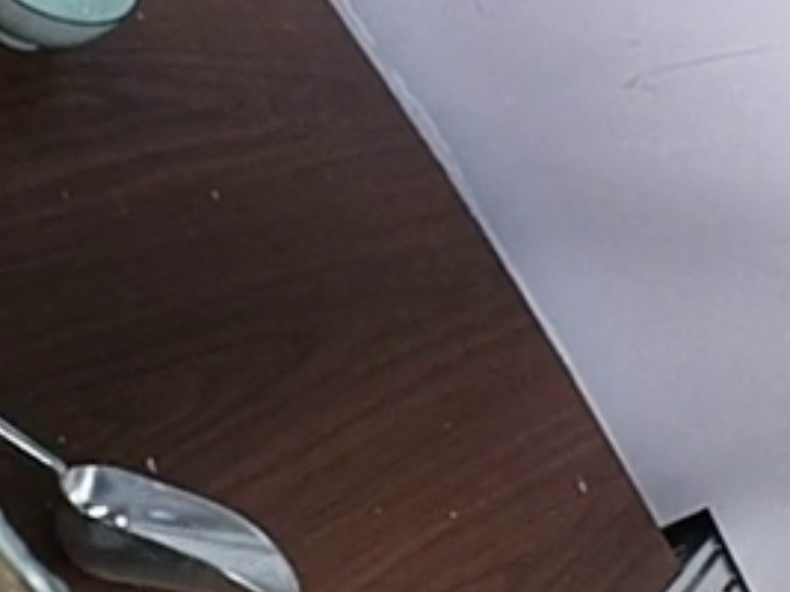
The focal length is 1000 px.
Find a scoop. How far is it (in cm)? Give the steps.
Pixel: (146, 531)
Edges: (89, 572), (132, 471)
Apparent span = sqrt((132 - 89)^2 + (572 - 471)^2) = 110 px
Physical span ≈ 4.9 cm
Distance from the camera = focal length * physical span / apparent span = 1000 * 4.9 / 110 = 44.5 cm
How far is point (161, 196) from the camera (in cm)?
58.1
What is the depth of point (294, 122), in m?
0.693
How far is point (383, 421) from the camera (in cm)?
60.4
